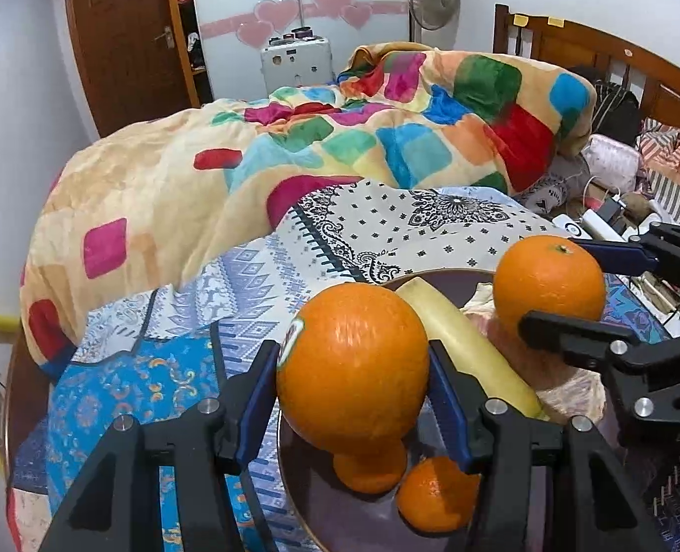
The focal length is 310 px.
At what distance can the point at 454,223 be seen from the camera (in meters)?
0.256

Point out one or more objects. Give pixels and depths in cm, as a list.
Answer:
- patterned bedspread [403,232]: 29.8 cm
- pale yellow banana [463,347]: 13.7 cm

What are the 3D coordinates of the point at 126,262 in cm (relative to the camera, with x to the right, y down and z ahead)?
(-29.1, -1.7, 34.3)

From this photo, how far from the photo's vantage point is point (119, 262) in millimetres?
343

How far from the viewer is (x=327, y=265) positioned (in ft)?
0.958

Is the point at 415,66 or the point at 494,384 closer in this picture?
the point at 494,384

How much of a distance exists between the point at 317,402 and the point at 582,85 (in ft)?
2.184

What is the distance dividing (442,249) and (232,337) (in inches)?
6.73

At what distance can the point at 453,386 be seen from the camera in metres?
0.084

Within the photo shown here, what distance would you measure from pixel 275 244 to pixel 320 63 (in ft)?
4.606

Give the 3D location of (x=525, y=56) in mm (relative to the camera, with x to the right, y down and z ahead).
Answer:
(876, -1049, 976)

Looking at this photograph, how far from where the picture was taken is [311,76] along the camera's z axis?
1.317 meters

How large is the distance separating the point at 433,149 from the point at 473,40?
58.47 inches

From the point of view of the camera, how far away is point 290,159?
40.1 cm

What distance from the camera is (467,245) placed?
0.743 ft

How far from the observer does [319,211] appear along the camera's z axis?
0.320m

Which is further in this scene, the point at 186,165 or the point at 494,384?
the point at 186,165
